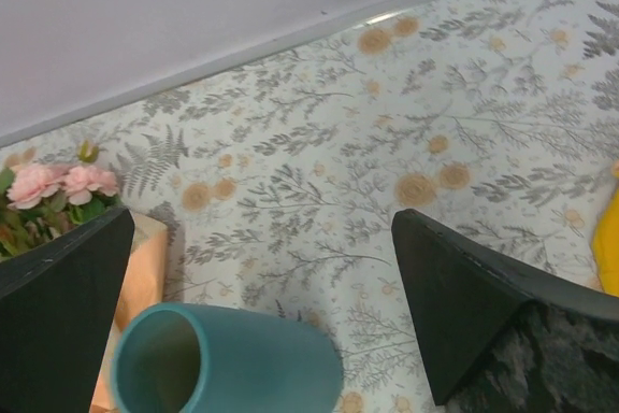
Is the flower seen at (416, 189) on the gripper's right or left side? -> Right.
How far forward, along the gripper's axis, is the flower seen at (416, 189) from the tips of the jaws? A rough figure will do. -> Around 0.20 m.
